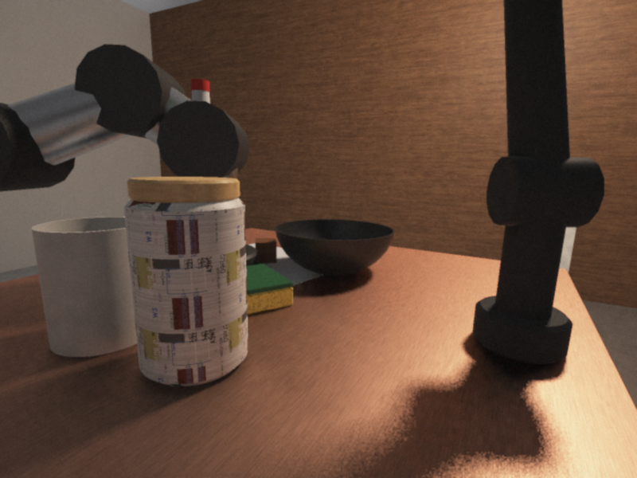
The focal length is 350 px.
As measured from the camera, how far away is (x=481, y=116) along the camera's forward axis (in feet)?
8.385

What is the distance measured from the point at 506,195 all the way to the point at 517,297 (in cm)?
9.1

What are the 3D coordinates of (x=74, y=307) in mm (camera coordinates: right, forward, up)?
(-202, 286, -57)

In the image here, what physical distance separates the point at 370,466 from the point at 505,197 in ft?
0.768

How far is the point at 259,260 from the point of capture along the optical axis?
1.924 feet

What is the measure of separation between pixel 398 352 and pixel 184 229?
0.212m

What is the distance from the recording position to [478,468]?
7.60 inches

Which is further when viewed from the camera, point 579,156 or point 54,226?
point 579,156

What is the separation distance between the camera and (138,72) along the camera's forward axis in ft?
1.371

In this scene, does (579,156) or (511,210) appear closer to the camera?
(511,210)

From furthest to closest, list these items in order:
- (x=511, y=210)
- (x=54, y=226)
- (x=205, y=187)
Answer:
1. (x=54, y=226)
2. (x=511, y=210)
3. (x=205, y=187)

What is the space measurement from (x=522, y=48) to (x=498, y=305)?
0.232 metres

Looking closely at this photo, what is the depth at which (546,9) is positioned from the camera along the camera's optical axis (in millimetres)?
300

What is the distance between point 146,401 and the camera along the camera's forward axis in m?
0.243

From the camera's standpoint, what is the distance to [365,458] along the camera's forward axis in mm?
198

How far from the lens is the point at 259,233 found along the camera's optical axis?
85.5 centimetres

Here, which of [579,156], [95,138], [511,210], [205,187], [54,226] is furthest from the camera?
[579,156]

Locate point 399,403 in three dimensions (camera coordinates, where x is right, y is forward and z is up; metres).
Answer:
(0.057, 0.245, -0.117)

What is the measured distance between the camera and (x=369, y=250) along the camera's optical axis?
485mm

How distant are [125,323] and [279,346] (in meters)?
0.139

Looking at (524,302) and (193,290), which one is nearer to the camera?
(193,290)

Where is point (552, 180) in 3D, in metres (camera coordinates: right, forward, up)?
(0.186, 0.275, 0.047)

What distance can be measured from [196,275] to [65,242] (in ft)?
0.404
